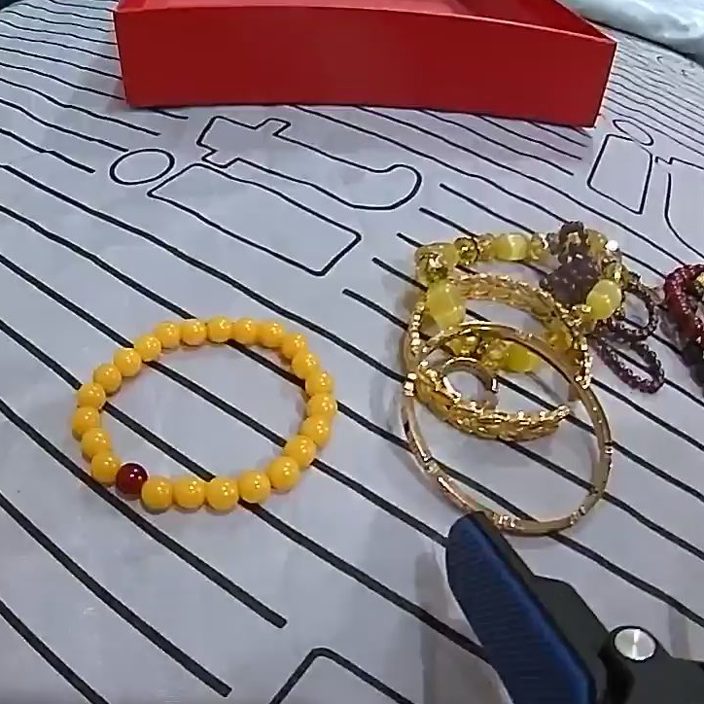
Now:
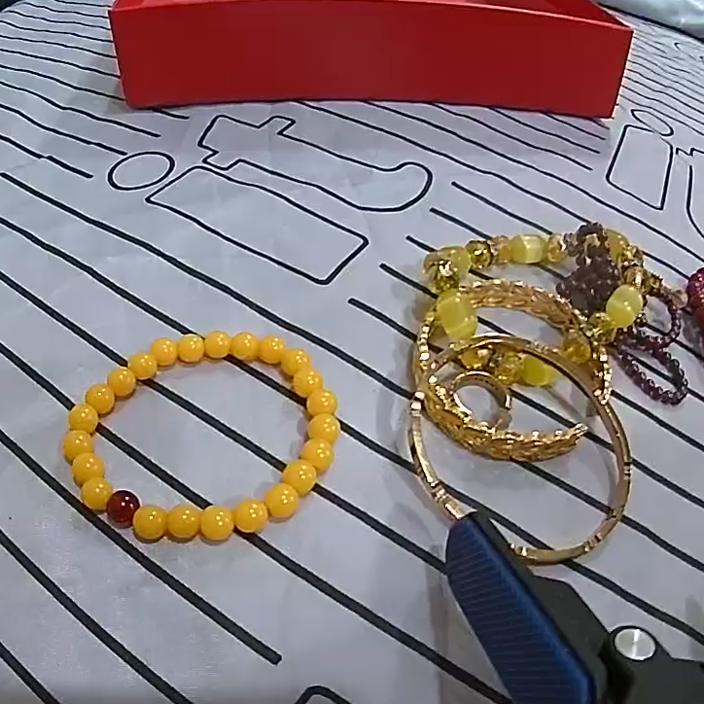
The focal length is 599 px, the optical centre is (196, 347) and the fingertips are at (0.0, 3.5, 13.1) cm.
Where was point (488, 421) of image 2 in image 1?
[477, 402]
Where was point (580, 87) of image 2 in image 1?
[564, 97]
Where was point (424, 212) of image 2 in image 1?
[414, 211]
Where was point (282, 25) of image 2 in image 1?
[277, 31]
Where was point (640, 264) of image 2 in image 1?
[619, 262]
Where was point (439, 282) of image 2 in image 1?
[429, 274]
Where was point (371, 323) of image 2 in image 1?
[364, 312]
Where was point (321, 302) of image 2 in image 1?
[317, 292]
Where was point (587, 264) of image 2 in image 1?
[569, 261]
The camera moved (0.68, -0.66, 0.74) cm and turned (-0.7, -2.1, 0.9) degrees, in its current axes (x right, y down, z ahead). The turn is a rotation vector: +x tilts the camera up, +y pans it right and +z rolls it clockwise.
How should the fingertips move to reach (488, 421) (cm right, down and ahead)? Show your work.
In image 1: (477, 402)
Lens distortion: noticeable, but triangulation still works here
With the camera's turn undone = (477, 402) rotated by (0.7, 2.1, -0.9) degrees = (505, 391)
Parallax in y = 391 - 421 = -30 px
Pixels from centre = 391 - 347 = 44 px
Depth = (focal length · move down - pixels from centre · move ahead) / parallax = (599 · (-0.66) - 44 · 0.74) / (-30) = (-395.34 - 32.56) / (-30) = -427.9 / (-30) = 14.3 cm
Right of the camera ≈ 7.7 cm
Down from the camera ≈ 1.9 cm
From the fingertips = (right, down, depth) - fingertips = (7.7, 1.9, 14.3) - (0.0, 3.5, 13.1) = (7.7, -1.6, 1.2) cm
Between the fingers? no
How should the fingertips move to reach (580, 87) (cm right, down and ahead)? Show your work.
In image 1: (564, 97)
Lens distortion: too large to triangulate
Estimated depth ≈ 21.8 cm
Right of the camera ≈ 17.9 cm
Down from the camera ≈ -12.1 cm
From the fingertips = (right, down, depth) - fingertips = (17.9, -12.1, 21.8) - (0.0, 3.5, 13.1) = (17.9, -15.6, 8.7) cm
Between the fingers? no
